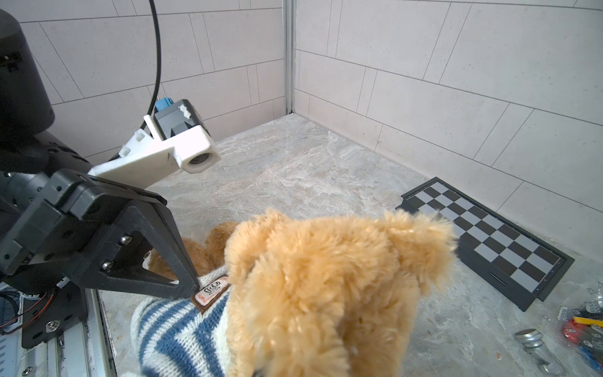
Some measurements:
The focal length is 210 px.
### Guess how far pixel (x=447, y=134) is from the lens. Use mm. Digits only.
516

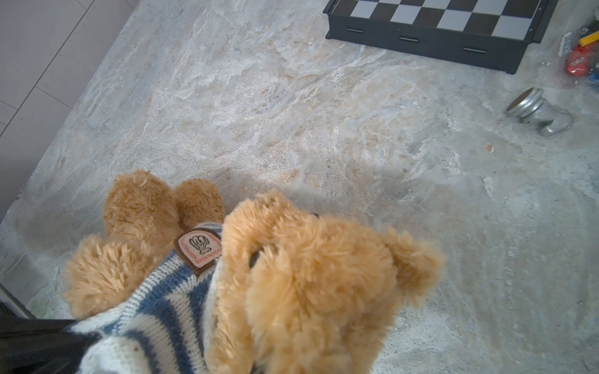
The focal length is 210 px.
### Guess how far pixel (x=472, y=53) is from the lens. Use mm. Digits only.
251

